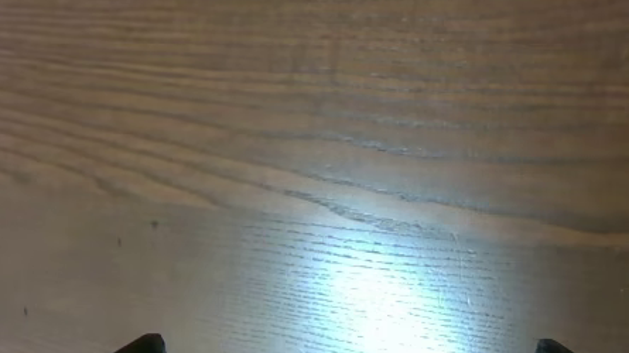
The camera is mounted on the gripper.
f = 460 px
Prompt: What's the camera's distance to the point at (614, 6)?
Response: 0.206 metres

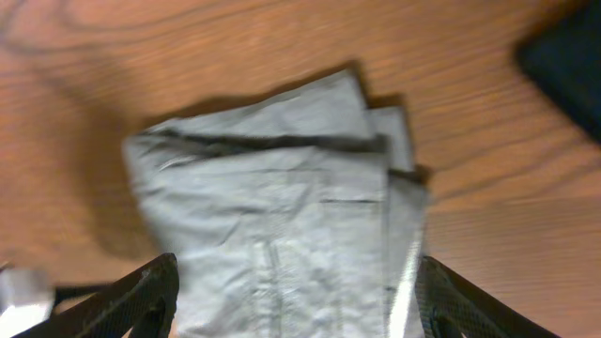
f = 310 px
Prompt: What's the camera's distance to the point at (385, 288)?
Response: 0.268 metres

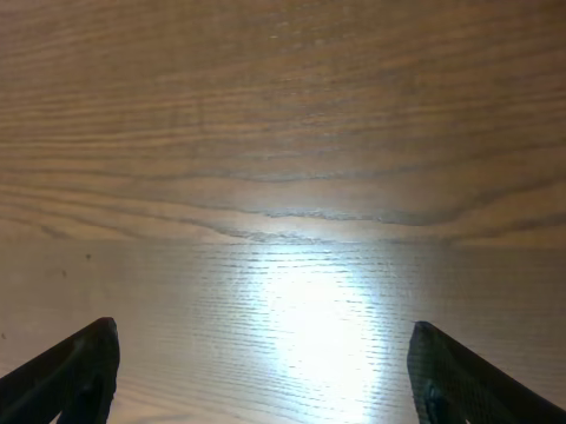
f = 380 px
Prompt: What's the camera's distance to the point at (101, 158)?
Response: 0.303 metres

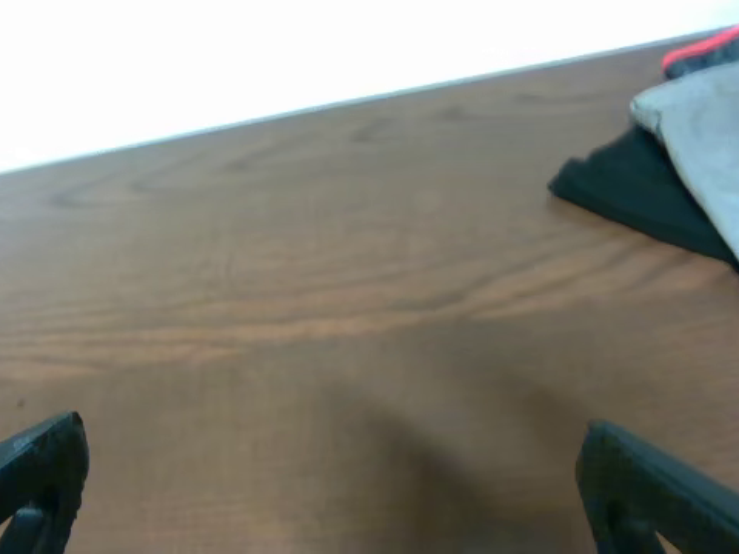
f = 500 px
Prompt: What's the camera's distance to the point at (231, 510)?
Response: 0.246 metres

